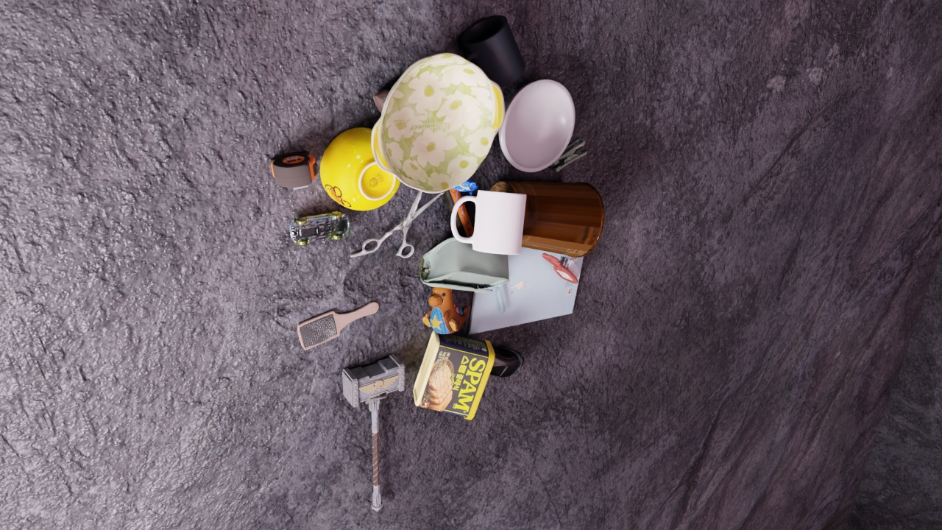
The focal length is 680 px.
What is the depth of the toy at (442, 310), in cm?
116.4
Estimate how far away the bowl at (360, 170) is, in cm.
95.3
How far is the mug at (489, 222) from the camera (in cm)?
102.8
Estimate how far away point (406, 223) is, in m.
1.026
